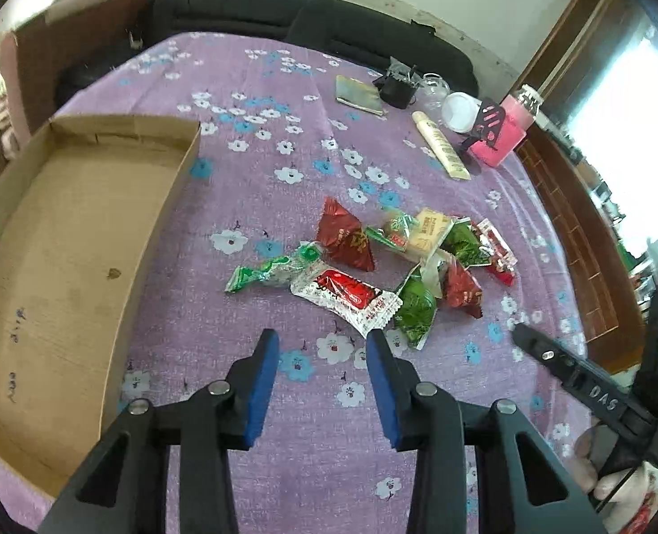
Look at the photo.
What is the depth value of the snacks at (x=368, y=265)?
Roughly 226 millimeters.
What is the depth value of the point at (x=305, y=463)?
Roughly 139 millimeters.
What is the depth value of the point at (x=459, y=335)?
Roughly 228 millimeters.
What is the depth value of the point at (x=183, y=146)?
Roughly 213 millimeters.
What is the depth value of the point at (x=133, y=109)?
Roughly 227 millimeters.
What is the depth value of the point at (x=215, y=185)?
Roughly 218 millimeters.
